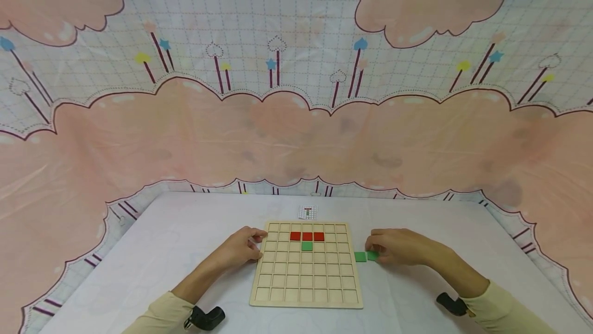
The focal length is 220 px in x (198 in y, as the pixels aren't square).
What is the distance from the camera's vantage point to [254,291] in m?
0.457

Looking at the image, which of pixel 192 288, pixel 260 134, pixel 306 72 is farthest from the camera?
pixel 260 134

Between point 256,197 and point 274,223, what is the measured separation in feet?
0.417

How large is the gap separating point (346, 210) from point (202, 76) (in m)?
0.514

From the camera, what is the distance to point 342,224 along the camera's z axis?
599 millimetres

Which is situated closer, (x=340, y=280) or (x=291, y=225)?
(x=340, y=280)

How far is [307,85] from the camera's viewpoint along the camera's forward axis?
0.447 meters

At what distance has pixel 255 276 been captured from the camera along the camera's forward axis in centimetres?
48.1

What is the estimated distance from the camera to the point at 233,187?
26.87 inches

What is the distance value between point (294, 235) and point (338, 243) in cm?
11.3

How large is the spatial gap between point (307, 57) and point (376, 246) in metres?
0.487

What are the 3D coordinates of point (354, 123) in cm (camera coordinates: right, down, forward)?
(12.0, -11.1, 50.7)

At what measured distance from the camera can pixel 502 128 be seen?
50.1 centimetres

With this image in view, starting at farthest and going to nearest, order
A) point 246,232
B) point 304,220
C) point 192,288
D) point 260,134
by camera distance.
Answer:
point 304,220
point 260,134
point 246,232
point 192,288

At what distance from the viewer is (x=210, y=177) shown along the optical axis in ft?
2.164

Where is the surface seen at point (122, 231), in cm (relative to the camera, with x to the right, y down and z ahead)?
(-46.9, 18.4, 57.8)

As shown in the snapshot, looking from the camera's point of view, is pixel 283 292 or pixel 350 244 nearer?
pixel 283 292

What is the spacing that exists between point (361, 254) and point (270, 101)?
1.443ft

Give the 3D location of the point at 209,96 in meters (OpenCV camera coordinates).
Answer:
(-0.196, -0.165, 0.470)

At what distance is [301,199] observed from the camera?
2.256 ft

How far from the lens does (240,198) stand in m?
0.688

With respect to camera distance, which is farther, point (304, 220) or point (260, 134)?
point (304, 220)

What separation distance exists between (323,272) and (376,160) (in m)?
0.327
